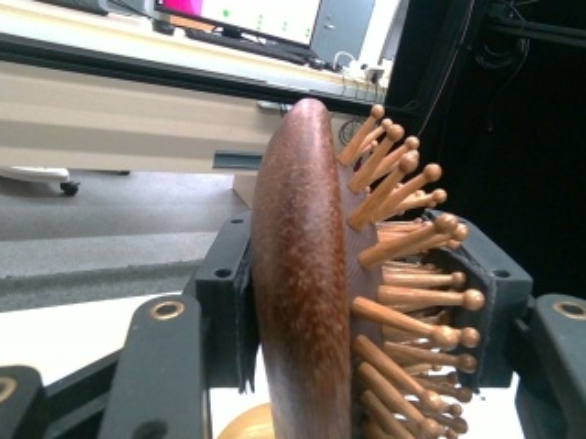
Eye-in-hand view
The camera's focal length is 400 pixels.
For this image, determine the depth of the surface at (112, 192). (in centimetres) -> The depth is 178.2 cm.
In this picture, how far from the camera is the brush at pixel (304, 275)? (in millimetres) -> 68 mm, roughly.
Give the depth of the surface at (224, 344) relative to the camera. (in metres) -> That's 0.081 m.
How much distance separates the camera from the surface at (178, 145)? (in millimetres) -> Its depth is about 1323 mm.
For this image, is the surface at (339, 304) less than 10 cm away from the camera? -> Yes
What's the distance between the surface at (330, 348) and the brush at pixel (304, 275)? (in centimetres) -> 1.3 cm or so.
